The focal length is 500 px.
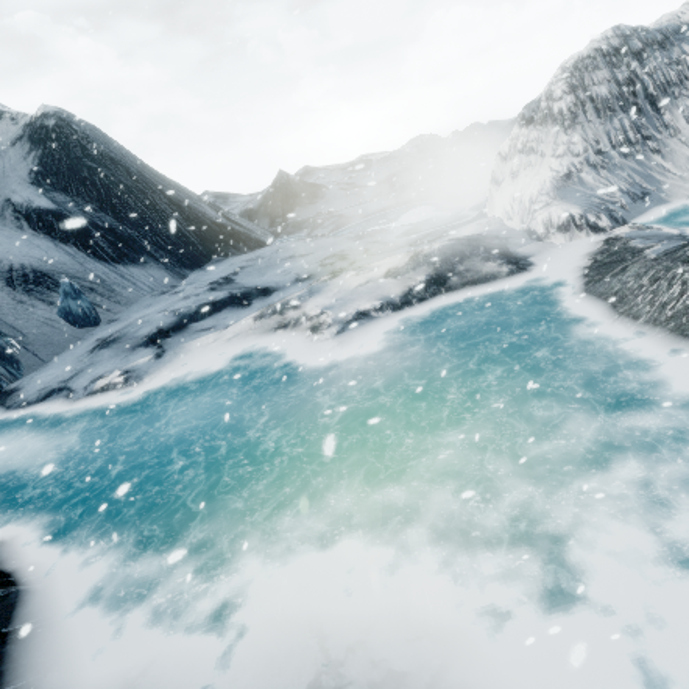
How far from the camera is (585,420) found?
21.4ft

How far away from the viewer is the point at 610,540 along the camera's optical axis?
4848mm

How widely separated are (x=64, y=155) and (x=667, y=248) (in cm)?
2795

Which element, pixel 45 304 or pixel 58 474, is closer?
pixel 58 474

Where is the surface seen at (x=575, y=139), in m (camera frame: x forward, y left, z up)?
(15.14, -7.44, 6.59)

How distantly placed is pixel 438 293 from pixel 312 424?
5068 mm

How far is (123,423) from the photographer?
11.6 m

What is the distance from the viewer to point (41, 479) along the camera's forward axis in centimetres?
1037

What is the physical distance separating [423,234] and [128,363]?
11.5 meters

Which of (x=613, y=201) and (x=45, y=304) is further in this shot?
(x=45, y=304)

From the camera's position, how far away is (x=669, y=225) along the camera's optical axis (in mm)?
11862

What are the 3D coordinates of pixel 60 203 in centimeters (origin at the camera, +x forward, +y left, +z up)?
(2451, 1375, 694)

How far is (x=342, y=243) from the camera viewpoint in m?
21.8

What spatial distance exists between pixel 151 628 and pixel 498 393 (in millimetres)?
5407

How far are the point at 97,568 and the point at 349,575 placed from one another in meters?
3.70

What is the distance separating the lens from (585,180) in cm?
1437

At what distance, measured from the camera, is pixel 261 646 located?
16.2ft

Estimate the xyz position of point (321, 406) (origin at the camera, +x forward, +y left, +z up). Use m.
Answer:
(9.31, 0.39, -1.10)

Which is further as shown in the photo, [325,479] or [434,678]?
[325,479]

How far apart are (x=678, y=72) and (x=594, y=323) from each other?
505 inches

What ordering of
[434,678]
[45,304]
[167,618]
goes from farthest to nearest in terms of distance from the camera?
[45,304]
[167,618]
[434,678]

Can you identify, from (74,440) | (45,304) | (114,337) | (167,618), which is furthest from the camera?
(45,304)

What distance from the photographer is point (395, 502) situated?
634cm
